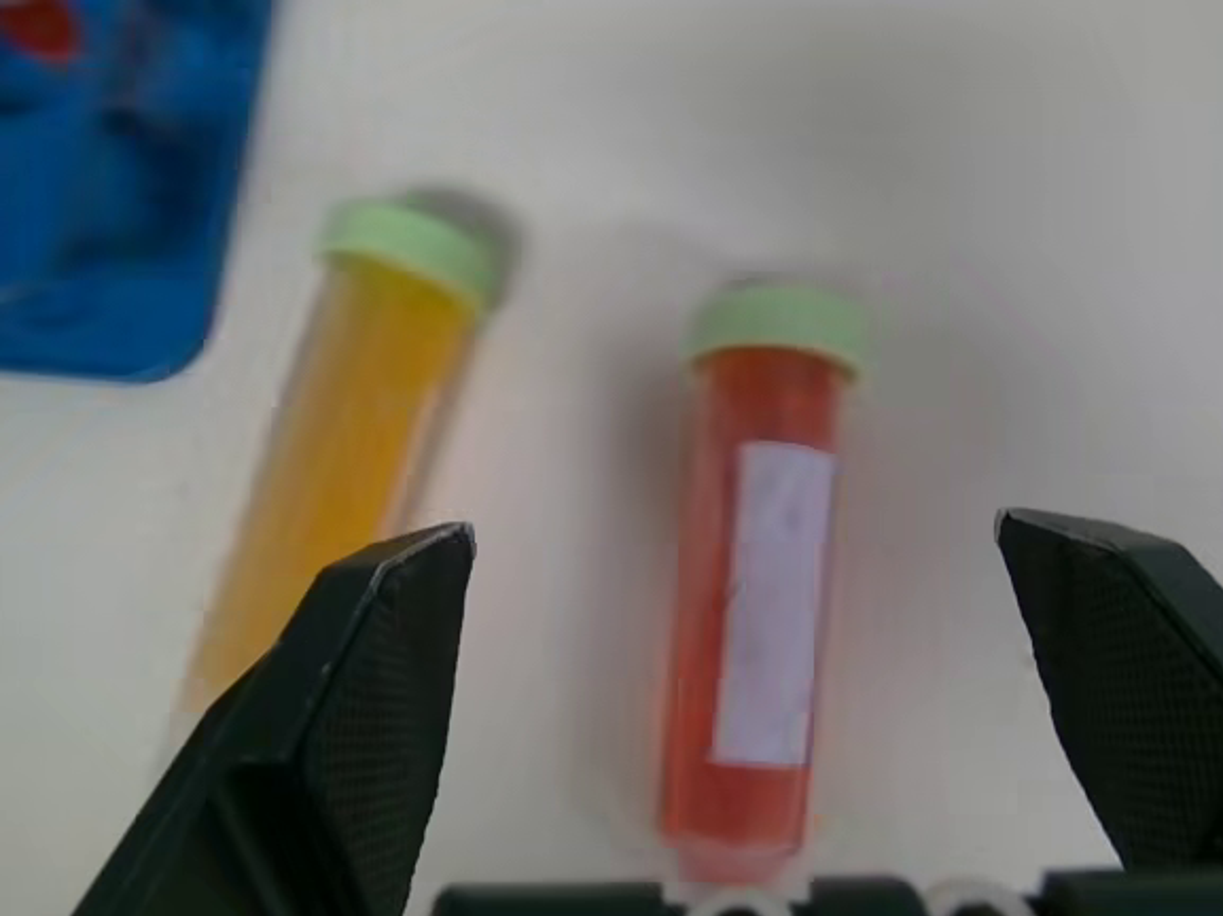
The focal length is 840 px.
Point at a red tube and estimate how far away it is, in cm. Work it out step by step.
Location: (753, 605)
Edges: (682, 576), (821, 592)
Size in pixels = √((821 − 682)² + (592 − 576)²) = 140 px
Real size ≈ 2.5 cm
Distance = focal length × real size / size in pixels = 840 × 2.5 / 140 = 15.0 cm
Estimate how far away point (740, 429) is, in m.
0.151
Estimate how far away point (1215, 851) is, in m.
0.066
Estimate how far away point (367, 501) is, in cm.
16.0
